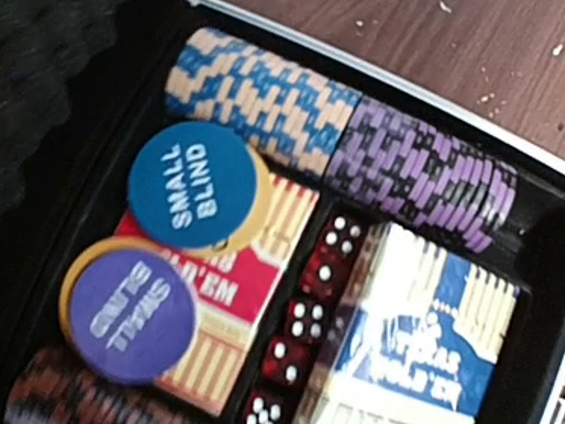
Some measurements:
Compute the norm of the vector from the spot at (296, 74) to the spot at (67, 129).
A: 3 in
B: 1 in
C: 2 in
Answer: A
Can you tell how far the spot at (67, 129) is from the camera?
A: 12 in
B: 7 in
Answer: B
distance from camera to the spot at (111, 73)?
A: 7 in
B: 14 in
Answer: A
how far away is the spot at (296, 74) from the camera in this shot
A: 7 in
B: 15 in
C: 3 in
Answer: A
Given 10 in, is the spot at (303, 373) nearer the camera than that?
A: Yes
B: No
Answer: A
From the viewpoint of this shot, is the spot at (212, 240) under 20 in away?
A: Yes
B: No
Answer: A
